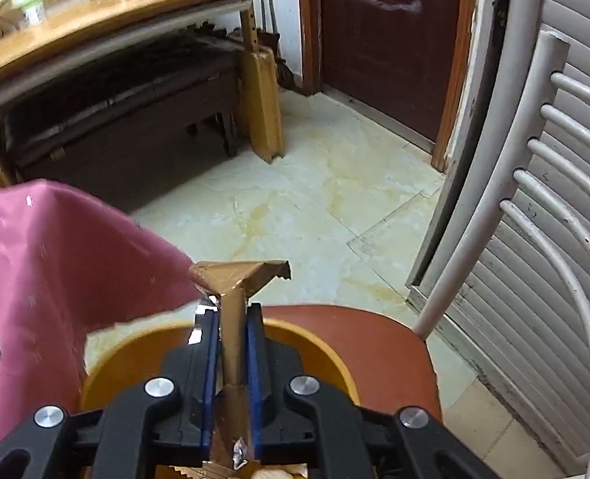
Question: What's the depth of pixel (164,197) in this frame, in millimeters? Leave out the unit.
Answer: 1280

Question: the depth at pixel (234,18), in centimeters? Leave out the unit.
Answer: 140.7

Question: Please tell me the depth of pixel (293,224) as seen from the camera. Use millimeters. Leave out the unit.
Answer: 1204

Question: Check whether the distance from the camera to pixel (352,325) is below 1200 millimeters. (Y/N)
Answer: Y.

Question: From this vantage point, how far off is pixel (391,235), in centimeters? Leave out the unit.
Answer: 117.6

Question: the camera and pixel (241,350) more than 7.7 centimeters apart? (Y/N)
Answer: Y.

